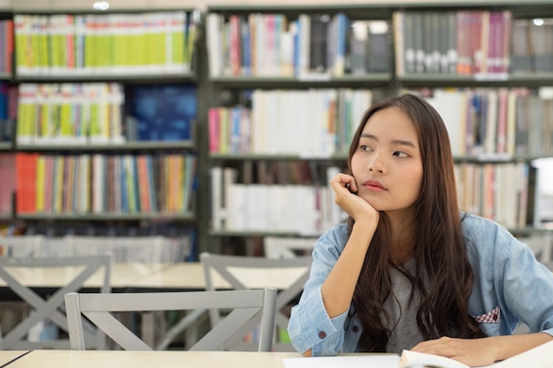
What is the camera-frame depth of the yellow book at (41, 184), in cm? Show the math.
Opposite edges: (41, 155), (39, 212)
Actual span across the line of sight ≈ 32.1 cm
Span in pixels = √((41 − 39)² + (212 − 155)²) = 57 px
Focal length ≈ 600 px
Depth = focal length × actual span ÷ span in pixels = 600 × 32.1 ÷ 57 = 337.9 cm
